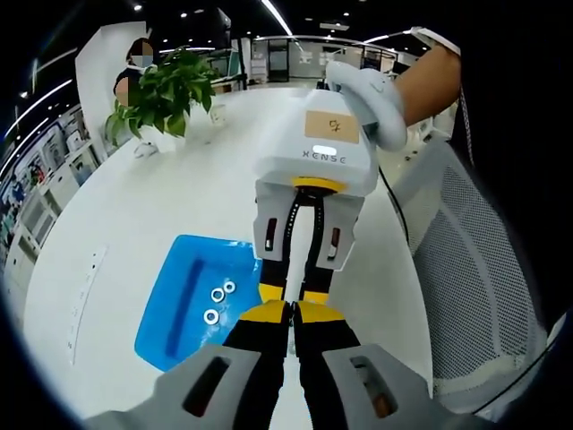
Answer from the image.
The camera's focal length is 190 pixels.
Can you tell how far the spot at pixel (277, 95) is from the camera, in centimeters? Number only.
109.0
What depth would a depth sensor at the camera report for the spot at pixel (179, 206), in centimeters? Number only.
33.4
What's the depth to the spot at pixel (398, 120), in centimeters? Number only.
7.9
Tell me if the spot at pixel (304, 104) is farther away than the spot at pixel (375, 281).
No.
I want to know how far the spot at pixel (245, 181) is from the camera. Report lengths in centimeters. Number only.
38.4
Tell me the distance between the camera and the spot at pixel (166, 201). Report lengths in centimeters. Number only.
34.6
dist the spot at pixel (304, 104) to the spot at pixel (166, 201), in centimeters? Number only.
38.3
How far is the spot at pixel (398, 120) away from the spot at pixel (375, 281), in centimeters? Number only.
21.2
